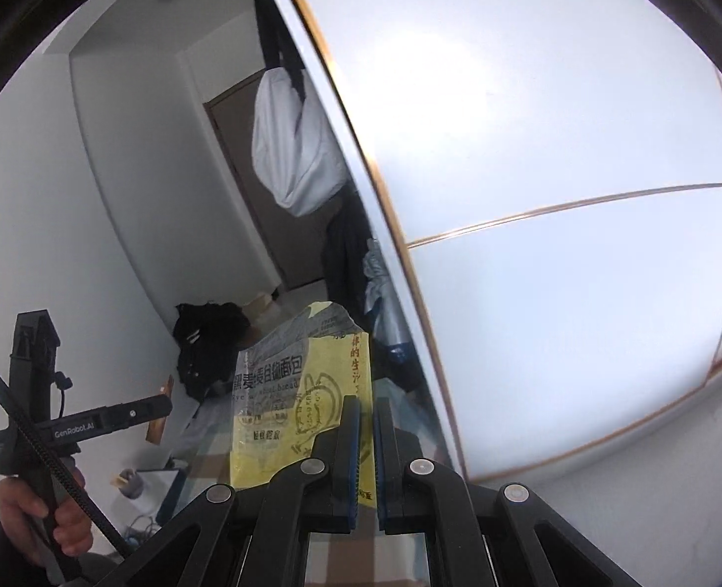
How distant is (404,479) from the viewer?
7.3cm

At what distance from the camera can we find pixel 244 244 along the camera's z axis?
2489 mm

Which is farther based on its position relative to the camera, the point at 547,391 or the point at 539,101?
the point at 547,391

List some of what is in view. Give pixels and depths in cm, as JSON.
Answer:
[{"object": "yellow bread bag", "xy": [300, 403], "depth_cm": 13.1}]

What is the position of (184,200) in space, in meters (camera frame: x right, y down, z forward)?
(-1.224, -0.676, 1.810)

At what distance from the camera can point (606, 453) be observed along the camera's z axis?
0.498m

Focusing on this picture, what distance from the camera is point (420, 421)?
550 millimetres

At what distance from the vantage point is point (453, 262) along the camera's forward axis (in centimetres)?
36.0

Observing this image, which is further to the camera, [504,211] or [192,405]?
[192,405]

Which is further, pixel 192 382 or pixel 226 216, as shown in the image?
pixel 226 216

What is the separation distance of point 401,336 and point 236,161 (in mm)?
2540

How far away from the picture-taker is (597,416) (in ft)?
1.478

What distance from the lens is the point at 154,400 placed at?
19.0 centimetres

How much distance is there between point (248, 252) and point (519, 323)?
249.8 cm

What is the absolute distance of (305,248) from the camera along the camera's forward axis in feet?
8.897

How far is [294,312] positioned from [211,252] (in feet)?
2.563

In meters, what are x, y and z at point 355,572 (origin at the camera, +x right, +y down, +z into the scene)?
(-0.008, 0.320, 0.243)

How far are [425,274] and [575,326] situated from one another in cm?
25.3
